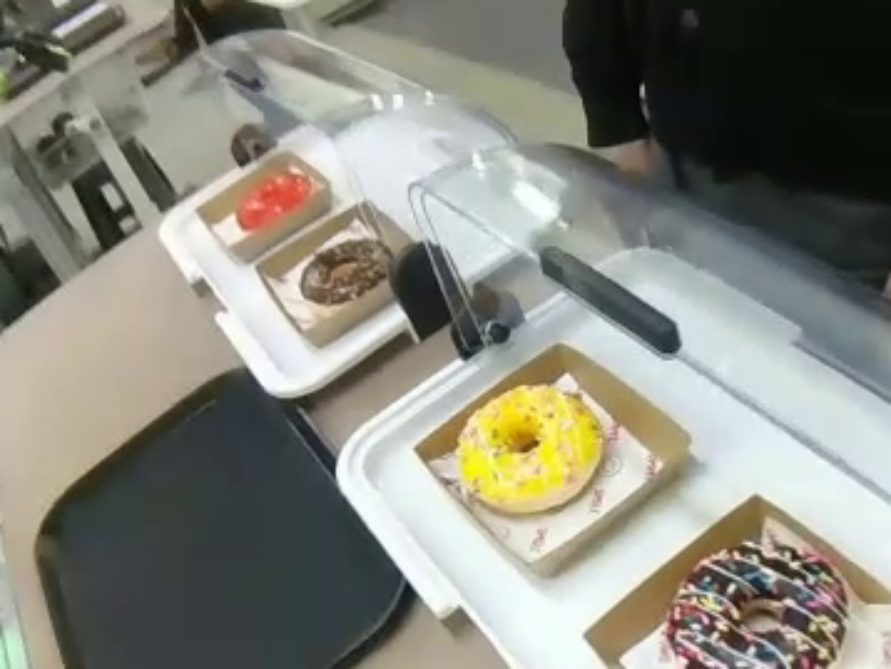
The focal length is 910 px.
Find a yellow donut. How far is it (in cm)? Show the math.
Position in the image: (528, 448)
Endpoints: (459, 450), (601, 450)
Size in pixels = 601 - 459 = 142 px
Physical size: about 9.2 cm
Depth = focal length * physical size / size in pixels = 910 * 9.2 / 142 = 59.0 cm
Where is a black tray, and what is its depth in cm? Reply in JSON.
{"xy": [215, 580], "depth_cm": 65.1}
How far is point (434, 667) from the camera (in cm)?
53.4
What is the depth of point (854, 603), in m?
0.441
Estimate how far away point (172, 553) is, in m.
0.676
